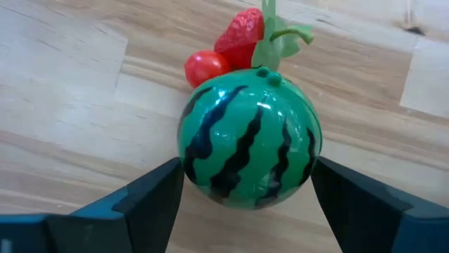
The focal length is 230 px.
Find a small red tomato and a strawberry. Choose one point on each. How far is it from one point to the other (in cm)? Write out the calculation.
Small red tomato: pixel (207, 66), depth ≈ 11.8 cm
Strawberry: pixel (244, 33), depth ≈ 11.0 cm
Offset in the image plane ≈ 2.3 cm
Depth offset = 11.8 − 11.0 = 0.8 cm
Total distance = √(offset in the image plane² + depth offset²) = √(2.3² + 0.8²) = 2.4 cm
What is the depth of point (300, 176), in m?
0.09
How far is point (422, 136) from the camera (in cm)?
13.7
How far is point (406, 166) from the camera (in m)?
0.14
